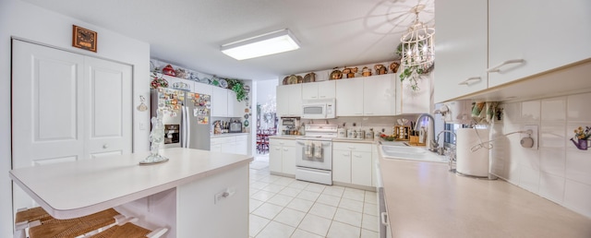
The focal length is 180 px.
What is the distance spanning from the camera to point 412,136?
2.64 meters

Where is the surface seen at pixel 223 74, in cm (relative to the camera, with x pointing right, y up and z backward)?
(-169, 106, -431)

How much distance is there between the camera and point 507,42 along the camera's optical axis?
55 centimetres

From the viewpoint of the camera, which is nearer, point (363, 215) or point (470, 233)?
point (470, 233)

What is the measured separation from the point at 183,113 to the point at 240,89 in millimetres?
1992

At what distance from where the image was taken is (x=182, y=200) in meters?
1.01

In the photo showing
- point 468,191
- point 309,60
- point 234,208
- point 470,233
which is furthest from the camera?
point 309,60

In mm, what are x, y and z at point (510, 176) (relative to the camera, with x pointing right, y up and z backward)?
(1139, -306, -967)

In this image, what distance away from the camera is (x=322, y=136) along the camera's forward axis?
12.5 feet

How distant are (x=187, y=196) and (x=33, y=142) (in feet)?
6.67

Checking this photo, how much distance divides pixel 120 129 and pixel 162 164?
5.73 ft

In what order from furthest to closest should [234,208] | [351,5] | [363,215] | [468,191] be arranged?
1. [363,215]
2. [351,5]
3. [234,208]
4. [468,191]

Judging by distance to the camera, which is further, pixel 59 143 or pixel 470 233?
pixel 59 143

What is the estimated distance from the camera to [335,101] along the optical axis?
3521 mm

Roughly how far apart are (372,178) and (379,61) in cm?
205

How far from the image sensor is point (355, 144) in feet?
10.1

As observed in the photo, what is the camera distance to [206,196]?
3.78ft

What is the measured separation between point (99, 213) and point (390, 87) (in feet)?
11.7

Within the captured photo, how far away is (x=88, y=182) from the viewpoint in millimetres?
885

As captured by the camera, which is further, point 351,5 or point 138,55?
point 138,55

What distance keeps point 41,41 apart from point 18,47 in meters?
0.16

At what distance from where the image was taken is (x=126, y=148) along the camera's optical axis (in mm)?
2422

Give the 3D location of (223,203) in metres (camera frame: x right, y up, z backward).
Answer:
(-0.50, -0.59, -1.28)
